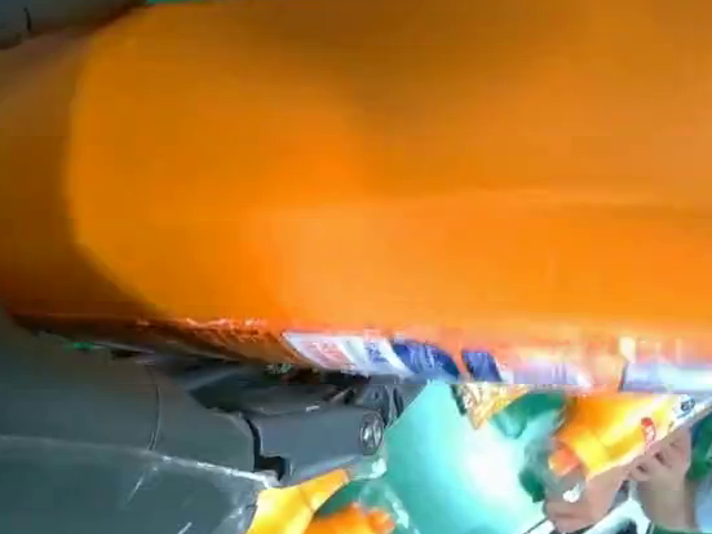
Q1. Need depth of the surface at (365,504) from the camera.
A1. Around 17.3 inches.

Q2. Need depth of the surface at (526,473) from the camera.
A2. Around 24.5 inches.

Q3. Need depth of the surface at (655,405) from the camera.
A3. Around 19.5 inches.

